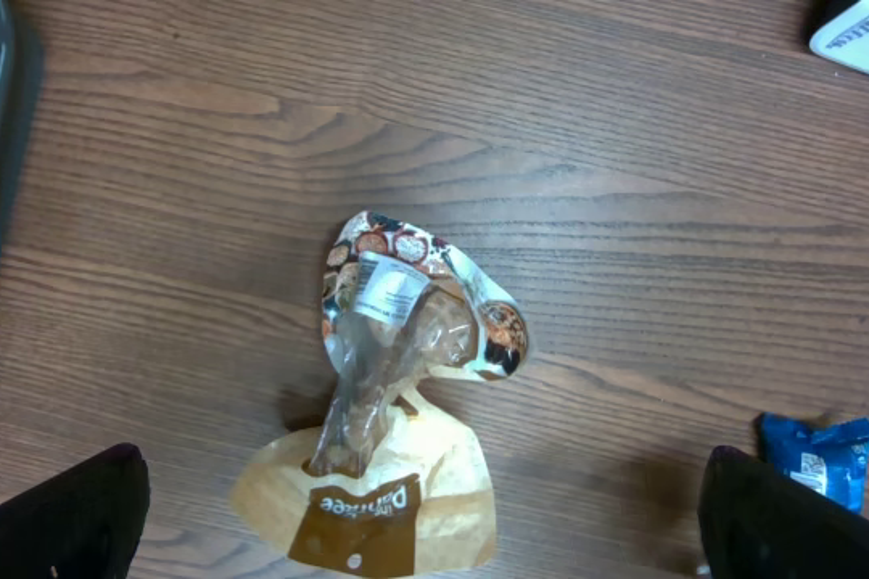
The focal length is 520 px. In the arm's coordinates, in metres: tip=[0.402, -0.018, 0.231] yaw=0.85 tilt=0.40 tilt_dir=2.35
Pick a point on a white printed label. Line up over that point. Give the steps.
White printed label: at (390, 287)
Spot straight below the gripper: (403, 333)
Gap right in the picture ≈ -0.007 m
Gap up in the picture ≈ 0.025 m
Picture right, in the arm's axes = (cos(yaw), sin(yaw)) = (cos(0.85), sin(0.85)) = (0.660, 0.751)
Picture up, in the arm's axes = (-sin(yaw), cos(yaw)) = (-0.751, 0.660)
Move = gap right · picture right + gap up · picture up = -0.007 · (0.660, 0.751) + 0.025 · (-0.751, 0.660) = (-0.023, 0.011) m
New position = tip + move = (0.402, -0.018) + (-0.023, 0.011) = (0.379, -0.007) m
Length of the move = √((-0.023)² + 0.011²) = 0.025 m
Lined up before the move (within 0.02 m)? 0.025 ≥ 0.02, so no
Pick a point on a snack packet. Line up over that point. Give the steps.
Snack packet: at (361, 492)
Spot straight below the gripper: (403, 333)
Gap right in the picture ≈ -0.021 m
Gap up in the picture ≈ -0.089 m
Picture right, in the arm's axes = (cos(yaw), sin(yaw)) = (cos(0.85), sin(0.85)) = (0.660, 0.751)
Picture up, in the arm's axes = (-sin(yaw), cos(yaw)) = (-0.751, 0.660)
Move = gap right · picture right + gap up · picture up = -0.021 · (0.660, 0.751) + (-0.089) · (-0.751, 0.660) = (0.053, -0.075) m
New position = tip + move = (0.402, -0.018) + (0.053, -0.075) = (0.455, -0.093) m
Length of the move = √(0.053² + (-0.075)²) = 0.092 m
Lined up before the move (within 0.02 m)? 0.092 ≥ 0.02, so no
